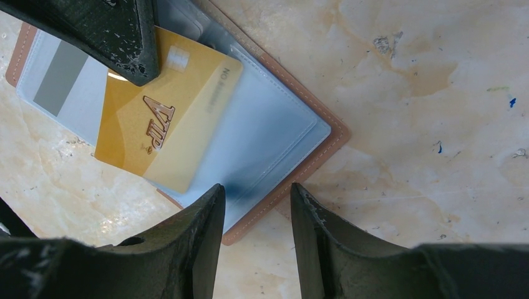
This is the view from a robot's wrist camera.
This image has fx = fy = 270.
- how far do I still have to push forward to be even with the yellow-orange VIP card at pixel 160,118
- 1.7 cm
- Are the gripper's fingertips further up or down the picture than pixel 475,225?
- Up
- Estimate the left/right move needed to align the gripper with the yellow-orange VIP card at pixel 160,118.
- Left 4.7 cm
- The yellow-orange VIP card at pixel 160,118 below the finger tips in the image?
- No
